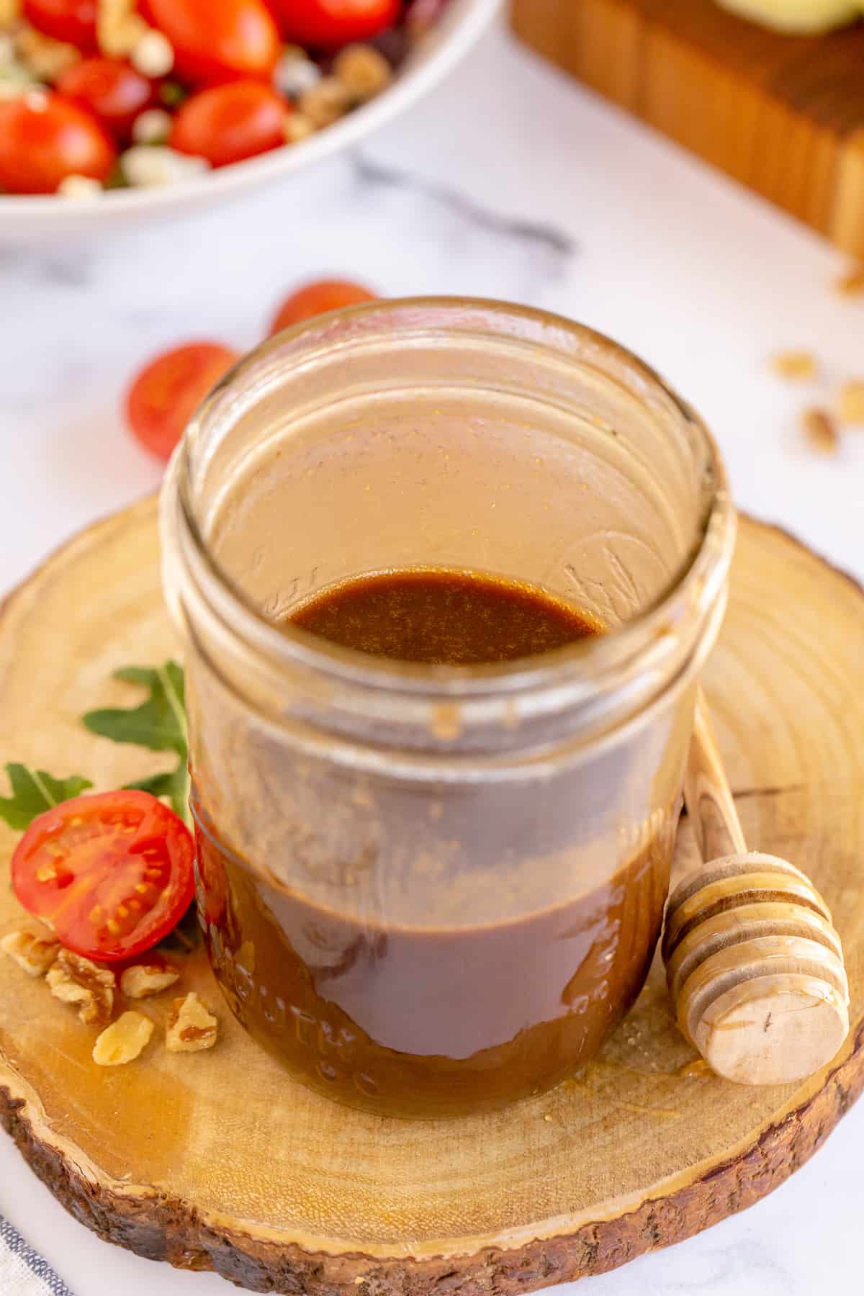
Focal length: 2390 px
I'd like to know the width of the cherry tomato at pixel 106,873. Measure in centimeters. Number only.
3.0
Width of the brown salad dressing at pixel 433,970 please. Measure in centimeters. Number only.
7.6
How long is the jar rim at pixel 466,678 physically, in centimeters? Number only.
8.2
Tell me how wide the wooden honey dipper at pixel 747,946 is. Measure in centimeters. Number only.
2.8
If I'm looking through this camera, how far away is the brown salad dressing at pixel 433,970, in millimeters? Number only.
381
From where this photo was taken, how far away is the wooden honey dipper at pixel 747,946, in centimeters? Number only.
39.7
